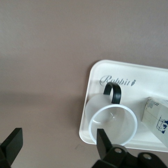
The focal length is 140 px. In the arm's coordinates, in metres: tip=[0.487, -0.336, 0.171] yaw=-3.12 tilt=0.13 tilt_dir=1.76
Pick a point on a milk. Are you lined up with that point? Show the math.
Milk: pixel (163, 122)
Going straight down, the gripper lands at: (62, 95)
Error right in the image: about 0.205 m
Error up in the image: about -0.040 m
Image right, in the arm's axes = (cos(yaw), sin(yaw)) = (cos(-3.12), sin(-3.12)) = (-1.000, -0.022)
Image up, in the arm's axes = (-sin(yaw), cos(yaw)) = (0.022, -1.000)
Move = error right * image right + error up * image up = 0.205 * (-1.000, -0.022) + (-0.040) * (0.022, -1.000) = (-0.206, 0.035) m
New position = tip + move = (0.487, -0.336) + (-0.206, 0.035) = (0.281, -0.301) m
Length of the move = sqrt((-0.206)^2 + 0.035^2) = 0.209 m
Lined up (within 0.02 m)? 0.209 >= 0.02, so no
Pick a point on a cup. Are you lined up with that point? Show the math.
Cup: pixel (114, 121)
Going straight down, the gripper lands at: (62, 95)
Error right in the image: about 0.129 m
Error up in the image: about -0.065 m
Image right, in the arm's axes = (cos(yaw), sin(yaw)) = (cos(-3.12), sin(-3.12)) = (-1.000, -0.022)
Image up, in the arm's axes = (-sin(yaw), cos(yaw)) = (0.022, -1.000)
Move = error right * image right + error up * image up = 0.129 * (-1.000, -0.022) + (-0.065) * (0.022, -1.000) = (-0.130, 0.062) m
New position = tip + move = (0.487, -0.336) + (-0.130, 0.062) = (0.357, -0.274) m
Length of the move = sqrt((-0.130)^2 + 0.062^2) = 0.144 m
Lined up (within 0.02 m)? 0.144 >= 0.02, so no
